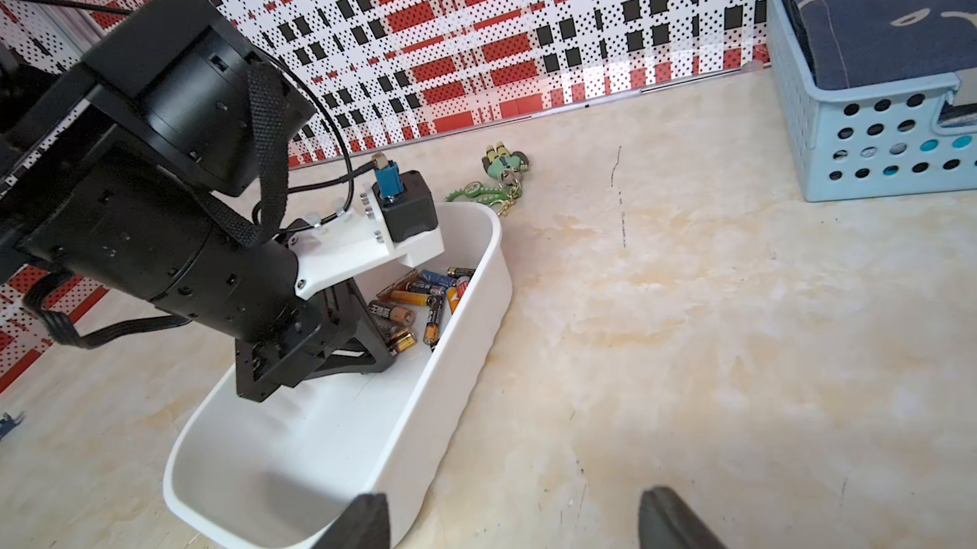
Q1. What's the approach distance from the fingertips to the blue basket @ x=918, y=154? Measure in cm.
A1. roughly 20.6 cm

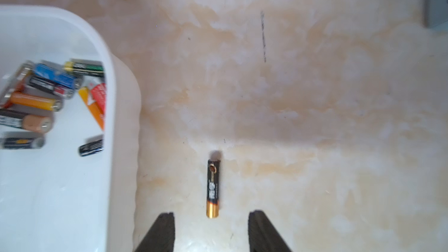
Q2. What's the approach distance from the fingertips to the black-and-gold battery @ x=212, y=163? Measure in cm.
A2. roughly 6.7 cm

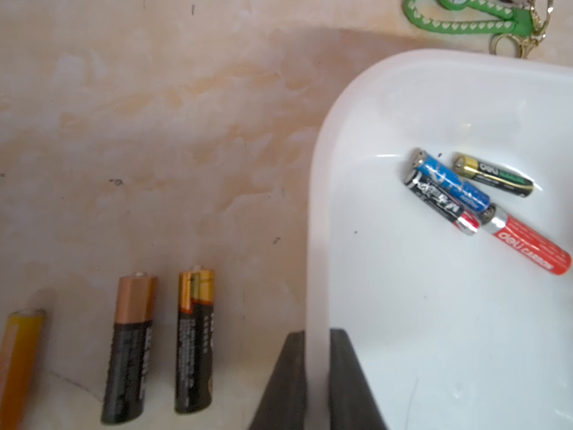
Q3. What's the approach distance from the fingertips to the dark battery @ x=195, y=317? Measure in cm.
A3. roughly 2.1 cm

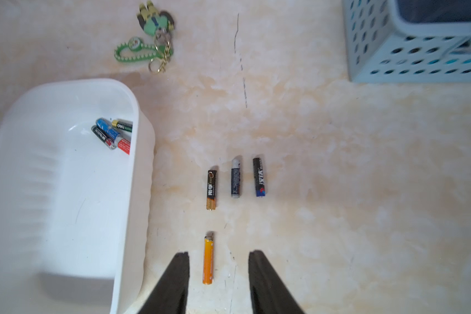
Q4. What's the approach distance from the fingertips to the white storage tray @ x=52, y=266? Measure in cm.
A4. roughly 8.6 cm

